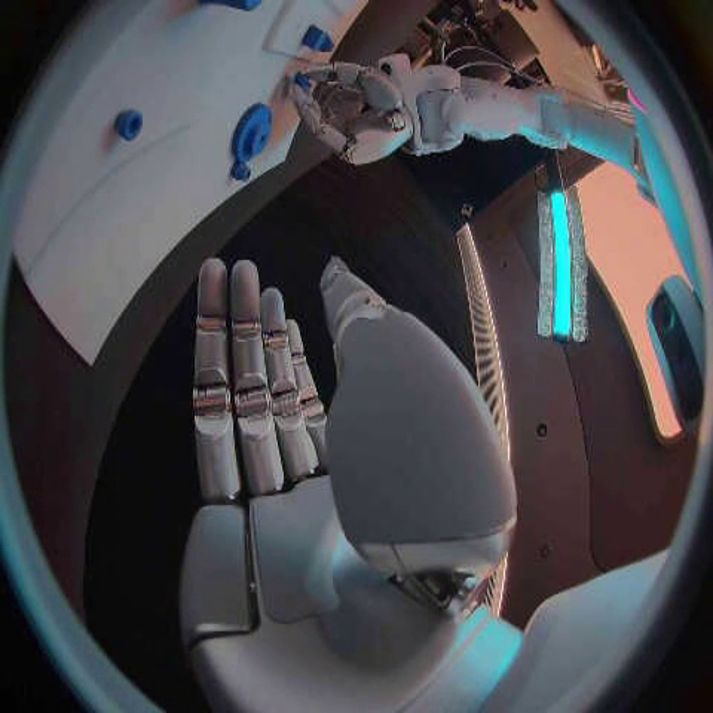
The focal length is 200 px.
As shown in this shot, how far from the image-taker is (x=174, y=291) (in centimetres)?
20.1

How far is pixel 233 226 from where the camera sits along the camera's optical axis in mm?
291

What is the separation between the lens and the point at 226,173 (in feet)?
0.558

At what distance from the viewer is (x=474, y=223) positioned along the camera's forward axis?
7.585 feet

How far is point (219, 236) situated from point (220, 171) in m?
0.122

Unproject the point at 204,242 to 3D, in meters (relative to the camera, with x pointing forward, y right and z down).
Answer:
(0.227, -0.215, -0.133)

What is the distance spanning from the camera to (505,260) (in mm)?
1738

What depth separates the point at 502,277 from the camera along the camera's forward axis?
1734mm

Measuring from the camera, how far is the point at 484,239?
2.084 meters

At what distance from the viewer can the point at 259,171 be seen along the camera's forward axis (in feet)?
0.801

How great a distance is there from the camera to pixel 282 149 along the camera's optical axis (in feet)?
0.872

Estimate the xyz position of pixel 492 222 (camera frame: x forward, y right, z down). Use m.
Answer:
(2.033, 1.868, -1.426)

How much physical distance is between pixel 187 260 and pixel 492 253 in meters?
2.719

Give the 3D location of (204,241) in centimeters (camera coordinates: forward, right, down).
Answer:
(22.5, -21.3, -13.3)
